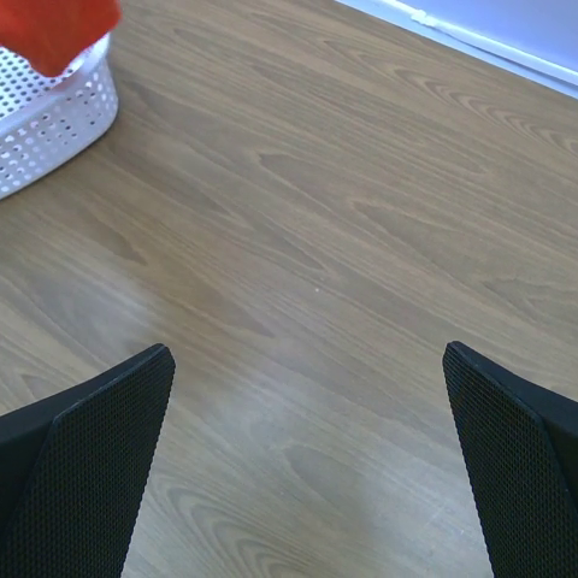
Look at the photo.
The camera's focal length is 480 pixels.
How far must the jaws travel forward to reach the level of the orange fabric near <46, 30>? 33.8 centimetres
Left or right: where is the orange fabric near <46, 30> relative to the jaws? left
